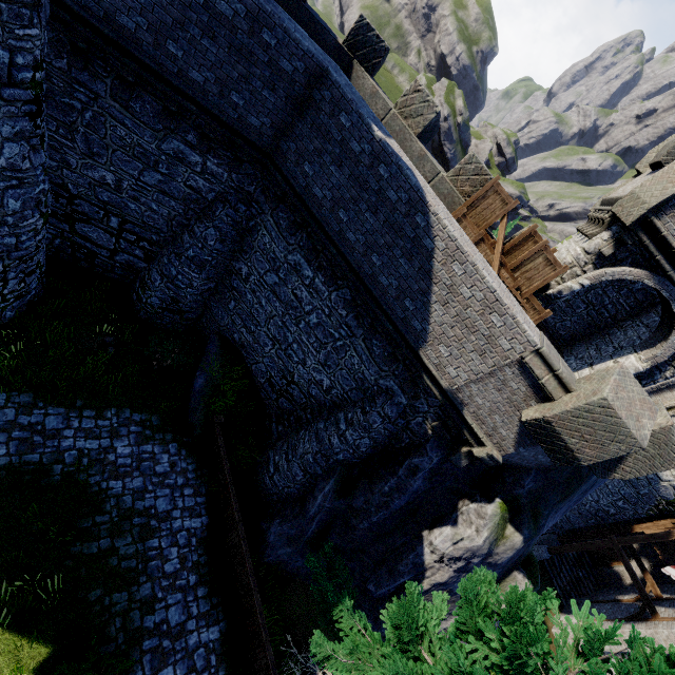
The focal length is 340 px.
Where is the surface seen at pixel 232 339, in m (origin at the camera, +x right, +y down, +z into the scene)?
(-4.21, 0.06, 13.55)

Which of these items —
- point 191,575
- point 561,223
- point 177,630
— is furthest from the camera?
point 561,223

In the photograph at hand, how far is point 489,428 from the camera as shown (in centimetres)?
899

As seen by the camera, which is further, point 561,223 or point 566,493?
point 561,223

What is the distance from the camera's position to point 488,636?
5.93 m

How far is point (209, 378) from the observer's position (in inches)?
502

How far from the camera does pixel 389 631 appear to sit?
6789 millimetres

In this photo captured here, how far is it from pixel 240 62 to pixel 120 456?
11205 millimetres

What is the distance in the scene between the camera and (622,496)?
21.1m

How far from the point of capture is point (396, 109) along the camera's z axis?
11469 millimetres

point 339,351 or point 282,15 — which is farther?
point 339,351

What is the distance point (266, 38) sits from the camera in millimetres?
7543

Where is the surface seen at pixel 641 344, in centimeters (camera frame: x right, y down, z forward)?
(1011, 23, 1121)

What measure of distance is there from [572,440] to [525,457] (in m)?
2.21

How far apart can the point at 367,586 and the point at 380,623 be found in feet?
5.93

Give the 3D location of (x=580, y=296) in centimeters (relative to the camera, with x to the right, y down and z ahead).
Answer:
(1026, -171, 1424)

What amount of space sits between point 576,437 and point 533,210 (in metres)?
75.2

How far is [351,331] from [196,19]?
27.0ft

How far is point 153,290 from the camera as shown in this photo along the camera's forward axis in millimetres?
12266

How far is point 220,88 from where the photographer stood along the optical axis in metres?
8.21

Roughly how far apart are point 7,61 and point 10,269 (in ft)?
17.1

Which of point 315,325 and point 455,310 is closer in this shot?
point 455,310

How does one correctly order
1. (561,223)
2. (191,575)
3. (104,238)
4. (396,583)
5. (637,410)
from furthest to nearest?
1. (561,223)
2. (104,238)
3. (396,583)
4. (191,575)
5. (637,410)
